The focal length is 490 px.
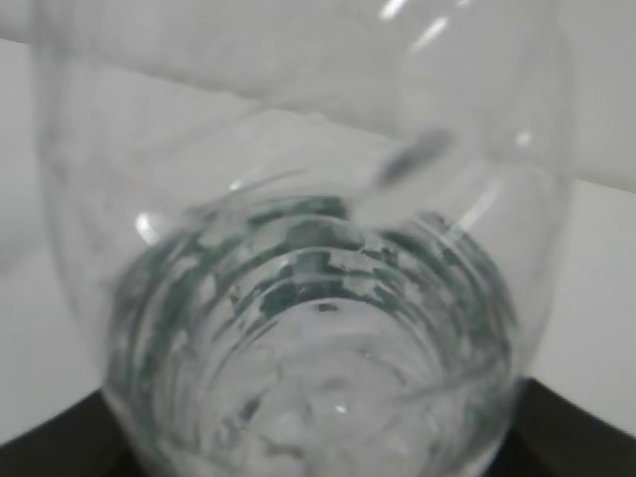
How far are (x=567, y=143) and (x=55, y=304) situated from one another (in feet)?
1.372

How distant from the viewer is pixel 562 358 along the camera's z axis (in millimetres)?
287

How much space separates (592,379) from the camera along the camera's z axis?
0.276 m

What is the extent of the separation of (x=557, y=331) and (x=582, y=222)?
0.440ft

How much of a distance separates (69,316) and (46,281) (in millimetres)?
37

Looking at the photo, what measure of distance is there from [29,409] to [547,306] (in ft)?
0.992

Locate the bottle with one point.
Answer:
(318, 297)

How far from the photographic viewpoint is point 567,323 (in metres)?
0.309

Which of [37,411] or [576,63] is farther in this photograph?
[576,63]

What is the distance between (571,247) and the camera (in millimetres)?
370

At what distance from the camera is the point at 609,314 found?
1.041 feet

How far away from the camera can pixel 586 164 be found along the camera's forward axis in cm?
44.4

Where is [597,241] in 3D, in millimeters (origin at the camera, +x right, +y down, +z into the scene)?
(214, 17, 379)

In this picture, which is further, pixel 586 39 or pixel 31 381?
pixel 586 39

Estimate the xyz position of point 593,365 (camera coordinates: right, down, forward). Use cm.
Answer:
(15.8, 8.4, 28.4)

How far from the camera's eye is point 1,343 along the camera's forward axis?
27.0 centimetres

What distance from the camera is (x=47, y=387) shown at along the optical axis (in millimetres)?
251
